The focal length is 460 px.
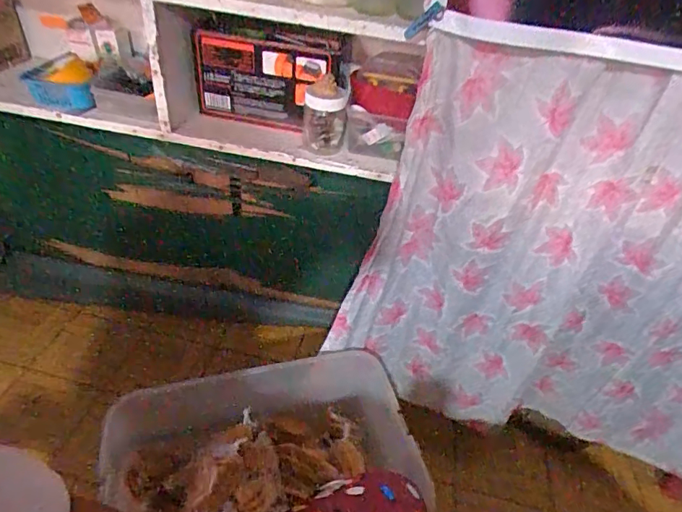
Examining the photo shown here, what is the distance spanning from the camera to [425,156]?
708 millimetres

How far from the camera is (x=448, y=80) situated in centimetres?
62.3

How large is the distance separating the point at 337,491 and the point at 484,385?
61.4 centimetres

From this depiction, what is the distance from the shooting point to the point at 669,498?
104.7 cm

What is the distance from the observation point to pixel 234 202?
129.1 centimetres

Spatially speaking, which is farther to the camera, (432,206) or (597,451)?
(597,451)

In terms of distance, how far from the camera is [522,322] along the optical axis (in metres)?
0.870

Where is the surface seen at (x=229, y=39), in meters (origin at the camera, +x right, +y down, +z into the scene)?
(-0.194, -0.377, 0.811)

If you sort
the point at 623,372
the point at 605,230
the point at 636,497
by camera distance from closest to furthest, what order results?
the point at 605,230
the point at 623,372
the point at 636,497

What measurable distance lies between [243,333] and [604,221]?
1.027 meters

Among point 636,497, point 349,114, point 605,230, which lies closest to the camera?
point 605,230

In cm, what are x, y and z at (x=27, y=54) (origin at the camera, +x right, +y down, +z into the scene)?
(-68.8, -44.2, 103.0)

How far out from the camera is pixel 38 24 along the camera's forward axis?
0.904m

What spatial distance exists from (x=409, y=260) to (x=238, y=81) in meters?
0.456

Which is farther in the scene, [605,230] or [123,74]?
[123,74]

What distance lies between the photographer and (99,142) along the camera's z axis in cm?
117.8

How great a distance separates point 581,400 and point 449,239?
1.804ft

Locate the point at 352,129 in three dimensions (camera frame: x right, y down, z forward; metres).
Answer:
(0.021, -0.223, 0.818)

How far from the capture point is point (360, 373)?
0.931 m

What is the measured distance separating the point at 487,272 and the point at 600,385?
0.424 m

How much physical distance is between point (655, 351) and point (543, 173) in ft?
1.555

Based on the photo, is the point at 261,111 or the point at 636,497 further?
the point at 636,497

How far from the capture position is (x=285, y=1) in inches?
27.83
